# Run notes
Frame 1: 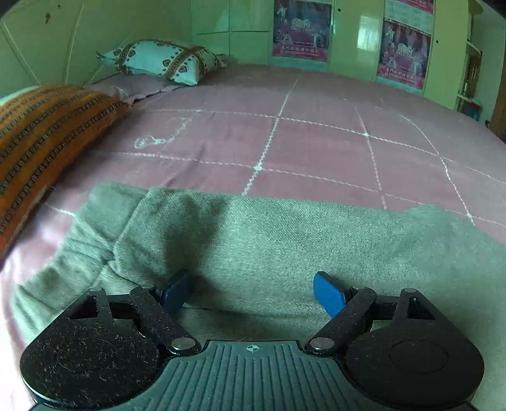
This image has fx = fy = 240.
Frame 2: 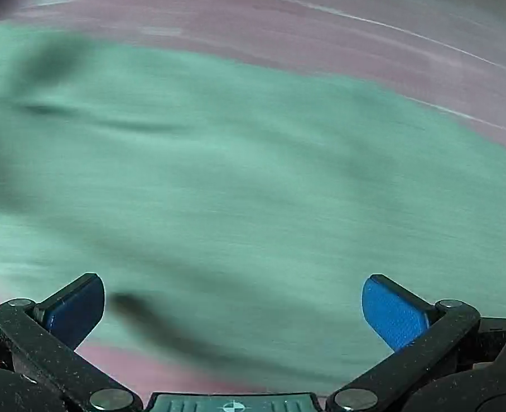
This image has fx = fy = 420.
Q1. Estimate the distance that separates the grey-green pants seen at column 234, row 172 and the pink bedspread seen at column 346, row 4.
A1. Between the grey-green pants seen at column 234, row 172 and the pink bedspread seen at column 346, row 4, the distance is 38.0 centimeters.

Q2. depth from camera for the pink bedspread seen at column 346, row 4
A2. The pink bedspread seen at column 346, row 4 lies at roughly 49.7 centimeters from the camera.

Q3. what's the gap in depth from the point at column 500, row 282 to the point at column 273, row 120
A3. The extra depth of the point at column 273, row 120 over the point at column 500, row 282 is 6.8 centimeters.

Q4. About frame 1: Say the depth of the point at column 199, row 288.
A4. The point at column 199, row 288 lies at roughly 13.8 centimeters from the camera.

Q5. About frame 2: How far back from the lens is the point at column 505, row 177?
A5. The distance from the camera to the point at column 505, row 177 is 27.8 centimeters.

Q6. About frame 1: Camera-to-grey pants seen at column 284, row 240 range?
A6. The grey pants seen at column 284, row 240 lie at roughly 16.4 centimeters from the camera.

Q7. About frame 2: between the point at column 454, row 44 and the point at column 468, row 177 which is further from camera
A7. Of the point at column 454, row 44 and the point at column 468, row 177, the more distant from the viewpoint is the point at column 454, row 44.

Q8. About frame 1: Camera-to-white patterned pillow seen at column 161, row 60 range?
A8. The photo places the white patterned pillow seen at column 161, row 60 at a depth of 54.5 centimeters.

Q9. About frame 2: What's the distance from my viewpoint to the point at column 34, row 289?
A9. The range from the camera to the point at column 34, row 289 is 16.4 centimeters.

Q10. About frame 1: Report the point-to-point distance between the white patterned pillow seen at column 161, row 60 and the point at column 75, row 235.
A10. The segment joining the white patterned pillow seen at column 161, row 60 and the point at column 75, row 235 has a length of 64.8 centimeters.

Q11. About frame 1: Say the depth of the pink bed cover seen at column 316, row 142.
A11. Measured from the camera, the pink bed cover seen at column 316, row 142 is 31.9 centimeters away.

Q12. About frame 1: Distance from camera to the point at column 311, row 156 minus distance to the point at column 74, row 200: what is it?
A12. Along the optical axis, the point at column 311, row 156 is offset behind the point at column 74, row 200 by 6.8 centimeters.

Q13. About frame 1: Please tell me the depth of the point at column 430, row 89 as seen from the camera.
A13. The point at column 430, row 89 appears at a camera distance of 120.9 centimeters.

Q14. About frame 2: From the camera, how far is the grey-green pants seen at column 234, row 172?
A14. In camera coordinates, the grey-green pants seen at column 234, row 172 have a depth of 23.8 centimeters.

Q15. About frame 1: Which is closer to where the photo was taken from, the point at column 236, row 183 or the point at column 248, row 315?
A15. Of the point at column 236, row 183 and the point at column 248, row 315, the shallower in depth is the point at column 248, row 315.

